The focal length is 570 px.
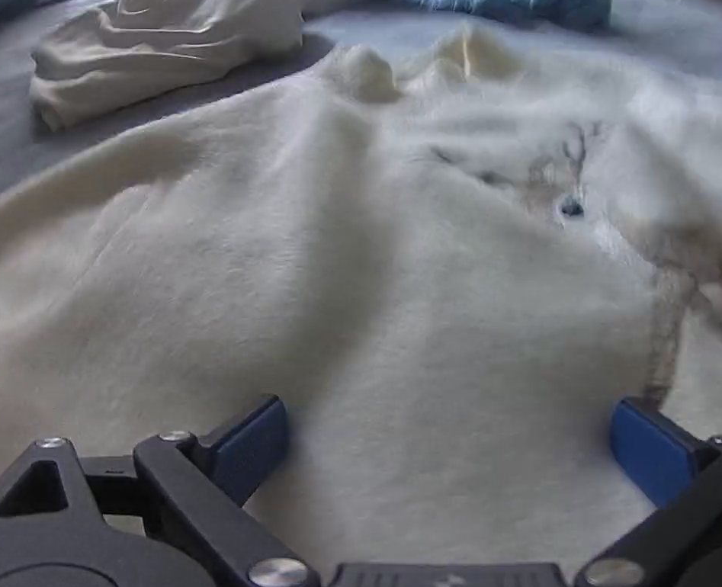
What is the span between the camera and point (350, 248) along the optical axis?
200 millimetres

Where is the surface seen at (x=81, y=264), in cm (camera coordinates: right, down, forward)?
(-11.0, -1.1, 20.4)

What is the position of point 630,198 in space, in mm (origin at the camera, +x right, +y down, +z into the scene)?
(110, -39, 213)

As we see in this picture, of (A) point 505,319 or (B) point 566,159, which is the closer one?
(A) point 505,319

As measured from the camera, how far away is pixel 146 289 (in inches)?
7.45

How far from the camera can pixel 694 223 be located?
0.195 meters

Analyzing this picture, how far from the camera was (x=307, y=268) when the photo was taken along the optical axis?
0.192 metres

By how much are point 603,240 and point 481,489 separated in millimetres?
115

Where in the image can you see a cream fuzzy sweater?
(367, 250)

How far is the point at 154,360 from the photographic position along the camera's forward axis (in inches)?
6.42

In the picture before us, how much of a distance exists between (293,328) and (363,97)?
0.201 meters

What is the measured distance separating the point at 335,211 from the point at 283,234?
2.3 cm

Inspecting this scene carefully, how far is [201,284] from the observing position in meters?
0.191

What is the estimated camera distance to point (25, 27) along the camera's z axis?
30.82 inches

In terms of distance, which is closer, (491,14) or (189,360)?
(189,360)

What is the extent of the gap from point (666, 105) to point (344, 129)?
0.204m

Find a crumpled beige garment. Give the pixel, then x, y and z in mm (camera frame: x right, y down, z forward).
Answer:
(175, 43), at (-159, -202, 421)

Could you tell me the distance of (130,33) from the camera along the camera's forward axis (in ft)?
1.437

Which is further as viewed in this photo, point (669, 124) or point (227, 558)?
point (669, 124)
